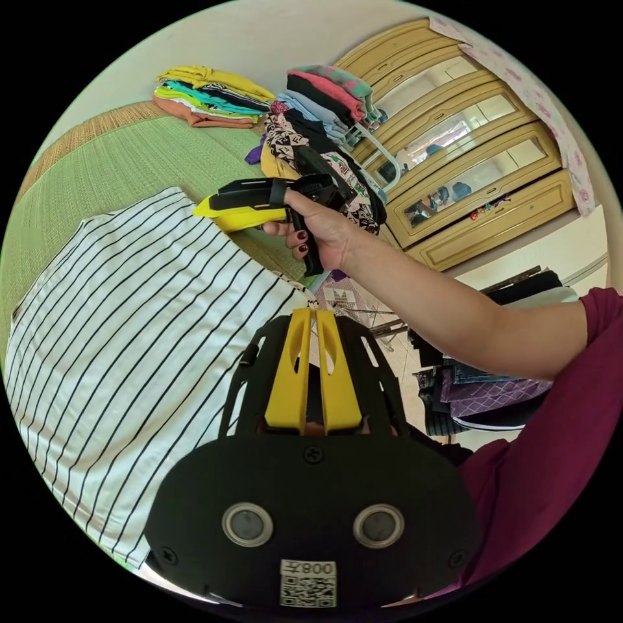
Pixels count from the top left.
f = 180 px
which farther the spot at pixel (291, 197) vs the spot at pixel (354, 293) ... The spot at pixel (354, 293)
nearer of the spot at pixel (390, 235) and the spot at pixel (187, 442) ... The spot at pixel (187, 442)
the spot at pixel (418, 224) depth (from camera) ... 1061 mm
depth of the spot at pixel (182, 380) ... 151 mm
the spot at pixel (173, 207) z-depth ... 191 mm
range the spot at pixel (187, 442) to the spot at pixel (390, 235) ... 1496 mm
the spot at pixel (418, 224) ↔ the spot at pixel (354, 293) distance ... 685 mm
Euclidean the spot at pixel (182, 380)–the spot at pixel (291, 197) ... 228 mm
